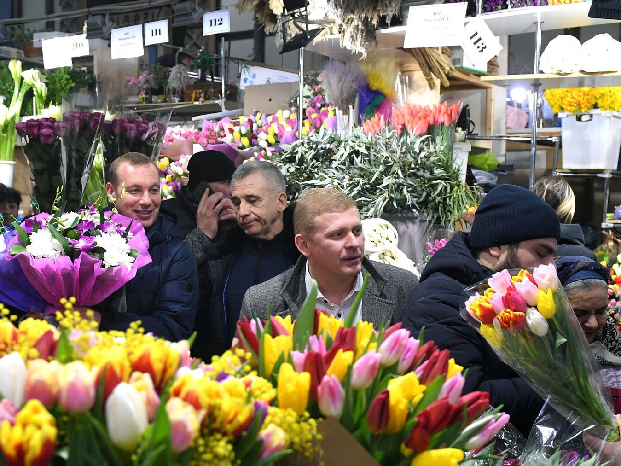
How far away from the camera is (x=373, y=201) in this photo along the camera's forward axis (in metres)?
3.65

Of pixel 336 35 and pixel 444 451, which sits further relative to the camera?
pixel 336 35

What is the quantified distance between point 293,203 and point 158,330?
35.5 inches

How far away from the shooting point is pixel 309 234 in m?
2.76

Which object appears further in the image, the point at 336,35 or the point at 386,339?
the point at 336,35

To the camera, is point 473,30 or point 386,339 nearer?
point 386,339

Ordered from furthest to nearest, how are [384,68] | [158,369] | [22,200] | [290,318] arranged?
[22,200] → [384,68] → [290,318] → [158,369]

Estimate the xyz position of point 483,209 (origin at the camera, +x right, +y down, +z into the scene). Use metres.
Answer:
(0.52, -0.07, 2.45)

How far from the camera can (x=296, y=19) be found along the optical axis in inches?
160

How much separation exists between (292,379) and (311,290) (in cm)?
14

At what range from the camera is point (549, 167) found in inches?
234

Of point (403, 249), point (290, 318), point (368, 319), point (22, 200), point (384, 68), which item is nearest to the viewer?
point (290, 318)

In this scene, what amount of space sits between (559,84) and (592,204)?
3.89ft

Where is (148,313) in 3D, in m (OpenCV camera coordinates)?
(-0.58, 0.29, 2.89)

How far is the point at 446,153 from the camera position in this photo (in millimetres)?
3861

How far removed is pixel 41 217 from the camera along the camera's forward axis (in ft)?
7.77

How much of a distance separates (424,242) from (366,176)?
1.33ft

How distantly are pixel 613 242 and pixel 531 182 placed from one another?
0.68 metres

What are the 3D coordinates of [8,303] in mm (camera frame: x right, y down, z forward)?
(-895, 210, 2411)

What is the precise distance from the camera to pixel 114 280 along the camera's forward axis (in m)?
2.38

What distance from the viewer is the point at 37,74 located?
5.37 meters

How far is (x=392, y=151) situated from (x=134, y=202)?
1.28 meters

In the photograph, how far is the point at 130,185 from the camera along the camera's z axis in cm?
314
